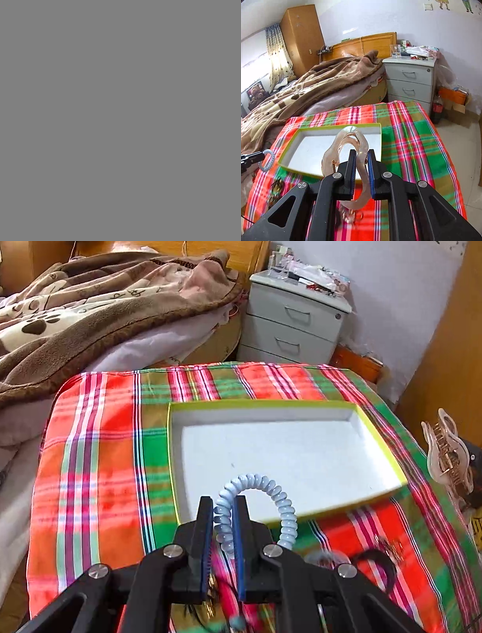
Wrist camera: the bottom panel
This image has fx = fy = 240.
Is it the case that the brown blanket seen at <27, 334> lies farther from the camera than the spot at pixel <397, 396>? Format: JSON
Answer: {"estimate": false}
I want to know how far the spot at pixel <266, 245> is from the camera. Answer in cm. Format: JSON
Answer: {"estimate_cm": 95.2}
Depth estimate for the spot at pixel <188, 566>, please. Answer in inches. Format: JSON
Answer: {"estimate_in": 2.8}
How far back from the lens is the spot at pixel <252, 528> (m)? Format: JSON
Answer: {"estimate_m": 0.093}
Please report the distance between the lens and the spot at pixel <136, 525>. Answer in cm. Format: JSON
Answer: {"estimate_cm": 19.4}
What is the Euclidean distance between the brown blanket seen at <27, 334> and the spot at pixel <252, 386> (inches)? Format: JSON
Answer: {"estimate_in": 25.7}
